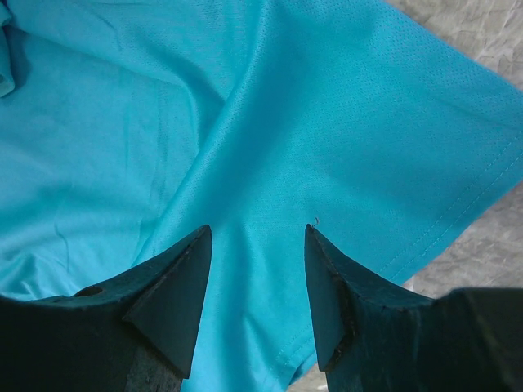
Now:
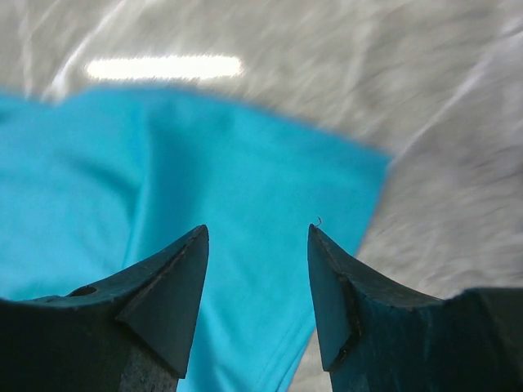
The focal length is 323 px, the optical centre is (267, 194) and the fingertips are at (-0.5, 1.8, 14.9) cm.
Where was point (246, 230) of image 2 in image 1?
[331, 177]
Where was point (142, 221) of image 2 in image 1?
[216, 142]
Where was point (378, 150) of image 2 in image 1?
out of view
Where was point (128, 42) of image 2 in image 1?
out of view
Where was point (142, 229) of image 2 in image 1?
[212, 157]
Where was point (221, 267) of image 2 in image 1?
[288, 214]
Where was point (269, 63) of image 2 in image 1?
out of view
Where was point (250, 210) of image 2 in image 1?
[345, 152]
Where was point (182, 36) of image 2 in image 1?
out of view
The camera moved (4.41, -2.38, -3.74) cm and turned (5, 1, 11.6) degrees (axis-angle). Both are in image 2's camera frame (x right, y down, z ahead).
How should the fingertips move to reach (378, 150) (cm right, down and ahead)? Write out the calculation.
Match in image 1: out of view, so can't triangulate
Depth ≈ 20.1 cm
Right of the camera = (x - centre x) * depth / focal length = (378 - 267) * 20.1 / 323 = 6.9 cm
Down from the camera = (y - centre y) * depth / focal length = (150 - 194) * 20.1 / 323 = -2.7 cm
From the fingertips = (right, down, depth) - fingertips = (6.9, -2.7, 20.1) - (-0.5, 1.8, 14.9) = (7.4, -4.5, 5.2) cm
Between the fingers? no
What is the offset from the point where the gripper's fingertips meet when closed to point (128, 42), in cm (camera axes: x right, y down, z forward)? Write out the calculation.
Match in image 1: out of view, so can't triangulate
Depth ≈ 20.8 cm
Right of the camera ≈ -9.1 cm
Down from the camera ≈ -9.9 cm
From the fingertips = (right, down, depth) - fingertips = (-9.1, -9.9, 20.8) - (-0.5, 1.8, 14.9) = (-8.6, -11.7, 5.9) cm
Between the fingers? no
